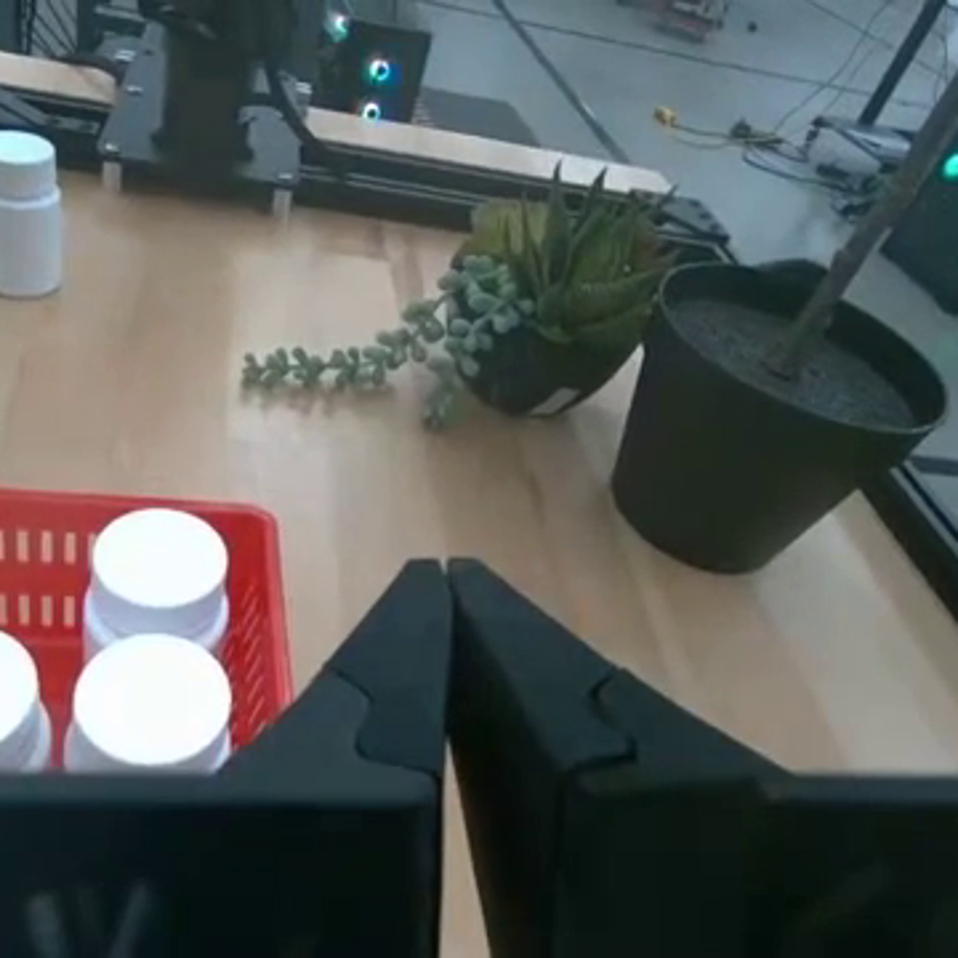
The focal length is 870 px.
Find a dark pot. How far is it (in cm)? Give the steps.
Pixel: (741, 467)
Opposite edges: (648, 354), (852, 490)
Size in the image = sqrt((852 - 648)^2 + (490 - 354)^2) = 245 px
Real size: about 9.5 cm
Depth = focal length * real size / size in the image = 870 * 9.5 / 245 = 33.7 cm
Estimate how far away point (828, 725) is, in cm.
33.2
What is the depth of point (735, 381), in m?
0.32
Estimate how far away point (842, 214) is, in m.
3.46
